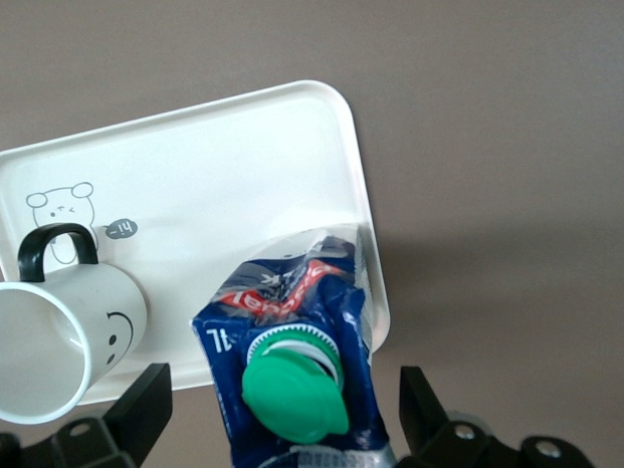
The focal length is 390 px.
Estimate, in the real 3D scene, the distance from the cup at pixel (61, 334) to the tray at pixel (213, 163). Roughly is fine. Approximately 194 mm.
Estimate, in the real 3D scene, the distance from the milk at pixel (293, 365) to the green cap at pixel (293, 389). Roughly is fine. Approximately 8 mm.
Estimate, in the real 3D scene, the distance from the surface at (179, 147) to the surface at (220, 148). Roughly is fine. Approximately 34 mm.
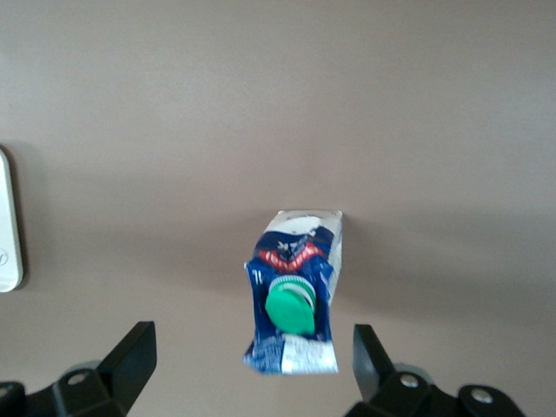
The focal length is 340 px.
Estimate, in the real 3D scene, the distance from the surface at (484, 294) to the milk at pixel (295, 296). Roughly is fine. Approximately 287 mm.
Estimate, in the real 3D scene, the distance from the surface at (315, 102) to the surface at (193, 274). Roughly is fine. Approximately 267 mm.
Estimate, in the real 3D scene, the distance from the surface at (483, 357) to the surface at (202, 243). Roughly is fine. Approximately 365 mm.
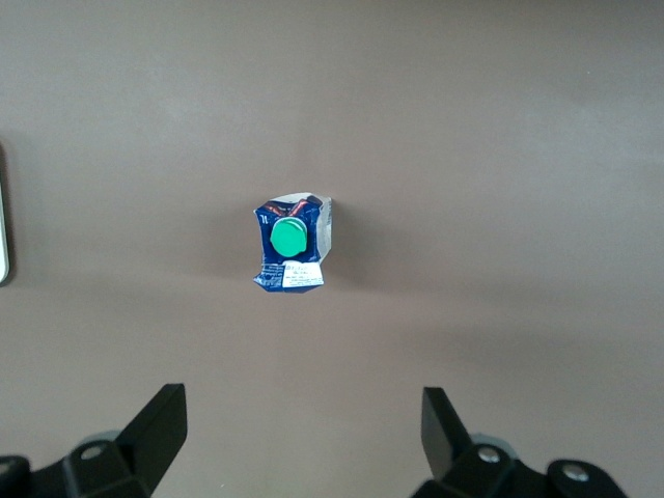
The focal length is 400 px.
Estimate, in the real 3D scene, the distance from the surface at (241, 126) to the milk at pixel (293, 243). Roughly is fine. Approximately 252 mm.
Estimate, in the real 3D scene, the distance from the surface at (574, 31) to the surface at (248, 264). Roughly is fine. Approximately 510 mm.
Estimate, in the real 3D scene, the distance from the surface at (231, 62) to the surface at (227, 206). Roughly is fine. Approximately 185 mm.
